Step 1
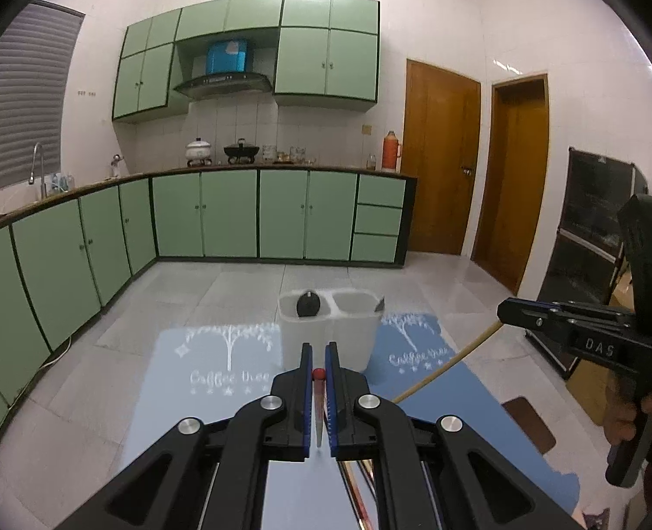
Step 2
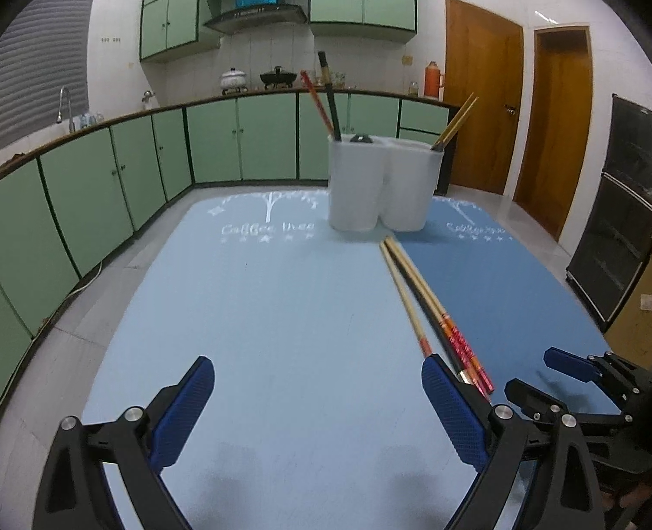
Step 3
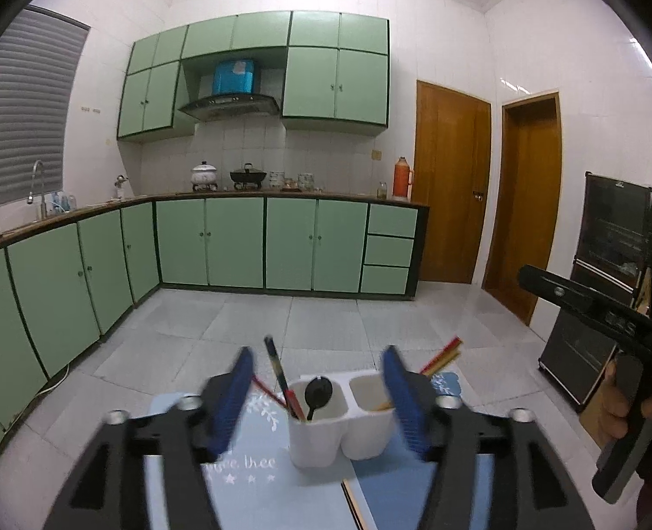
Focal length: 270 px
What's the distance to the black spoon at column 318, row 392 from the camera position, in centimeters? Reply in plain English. Around 31 centimeters.
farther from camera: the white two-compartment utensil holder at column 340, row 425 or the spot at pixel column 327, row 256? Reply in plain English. The spot at pixel column 327, row 256 is deeper.
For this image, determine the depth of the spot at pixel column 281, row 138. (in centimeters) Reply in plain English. Looks like 217 centimeters.
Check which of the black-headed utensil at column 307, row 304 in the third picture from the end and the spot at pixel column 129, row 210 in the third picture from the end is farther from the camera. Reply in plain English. My answer is the spot at pixel column 129, row 210 in the third picture from the end.
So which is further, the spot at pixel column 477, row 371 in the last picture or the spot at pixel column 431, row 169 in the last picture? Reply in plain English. Looks like the spot at pixel column 431, row 169 in the last picture.
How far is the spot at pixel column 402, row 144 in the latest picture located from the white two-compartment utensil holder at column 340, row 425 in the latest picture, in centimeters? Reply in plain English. Around 247 centimeters, point to point.
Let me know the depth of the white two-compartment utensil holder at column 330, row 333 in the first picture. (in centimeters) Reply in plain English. 36 centimeters from the camera.
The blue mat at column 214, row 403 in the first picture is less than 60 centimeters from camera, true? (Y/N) Y
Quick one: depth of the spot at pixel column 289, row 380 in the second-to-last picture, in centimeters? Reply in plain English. The depth is 18 centimeters.
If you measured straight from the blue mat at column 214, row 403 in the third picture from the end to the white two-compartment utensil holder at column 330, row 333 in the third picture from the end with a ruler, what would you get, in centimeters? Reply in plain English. My estimate is 20 centimeters.
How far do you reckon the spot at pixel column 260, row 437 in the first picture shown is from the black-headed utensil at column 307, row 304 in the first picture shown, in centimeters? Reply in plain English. They're about 34 centimeters apart.
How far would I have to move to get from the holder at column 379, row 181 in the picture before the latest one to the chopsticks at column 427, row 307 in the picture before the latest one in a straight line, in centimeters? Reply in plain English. About 17 centimeters apart.
